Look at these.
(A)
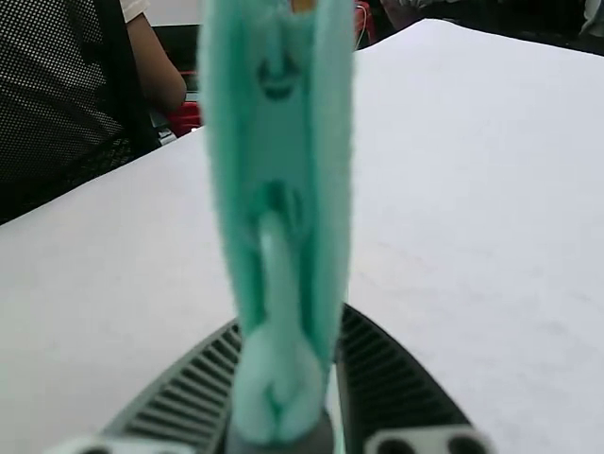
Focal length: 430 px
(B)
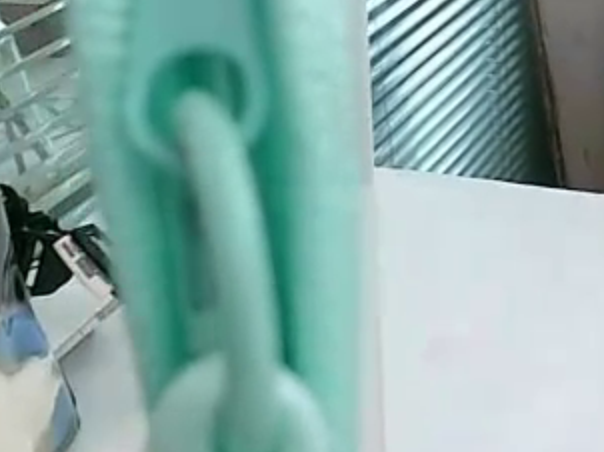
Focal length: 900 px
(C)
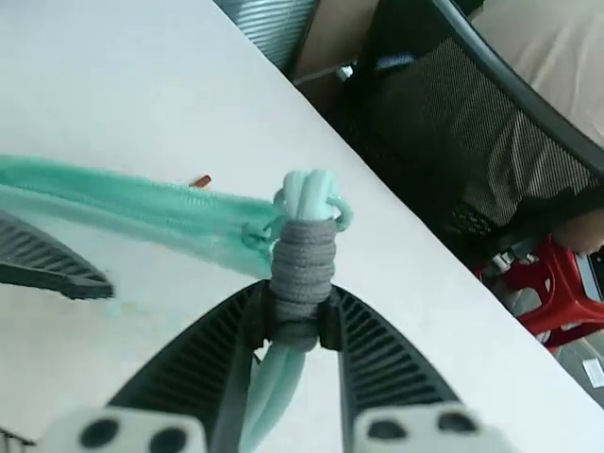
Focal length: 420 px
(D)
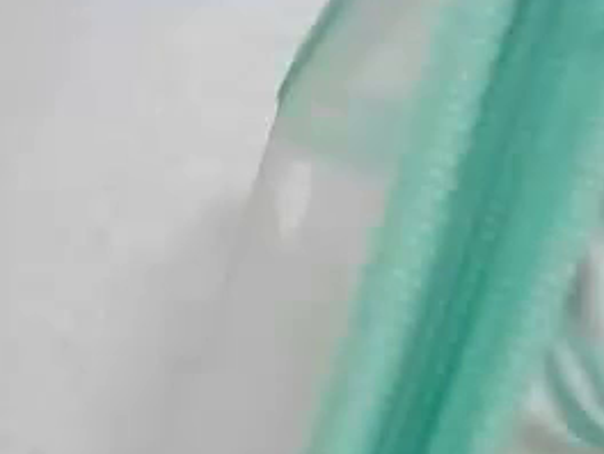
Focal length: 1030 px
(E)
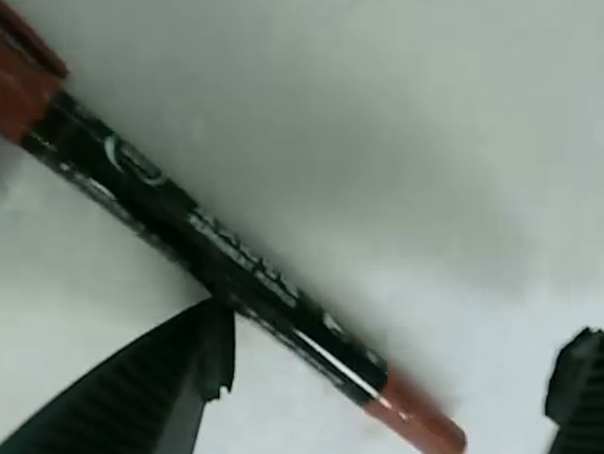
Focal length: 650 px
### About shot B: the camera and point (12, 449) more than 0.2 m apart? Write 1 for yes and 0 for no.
1

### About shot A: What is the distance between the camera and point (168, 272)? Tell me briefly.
0.327 m or so.

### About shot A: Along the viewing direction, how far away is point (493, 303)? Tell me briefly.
Approximately 0.276 m.

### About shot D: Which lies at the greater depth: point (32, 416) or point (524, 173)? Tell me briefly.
Point (32, 416), by depth.

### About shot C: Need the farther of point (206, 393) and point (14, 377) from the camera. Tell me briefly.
Looks like point (14, 377).

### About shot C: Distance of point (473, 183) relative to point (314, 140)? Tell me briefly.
The distance is about 0.358 m.

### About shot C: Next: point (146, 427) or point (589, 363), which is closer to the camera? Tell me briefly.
Point (146, 427) is the nearer one.

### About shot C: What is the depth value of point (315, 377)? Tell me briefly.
Point (315, 377) sits about 0.409 m away.

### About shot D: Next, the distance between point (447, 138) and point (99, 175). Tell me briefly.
Close to 0.205 m.

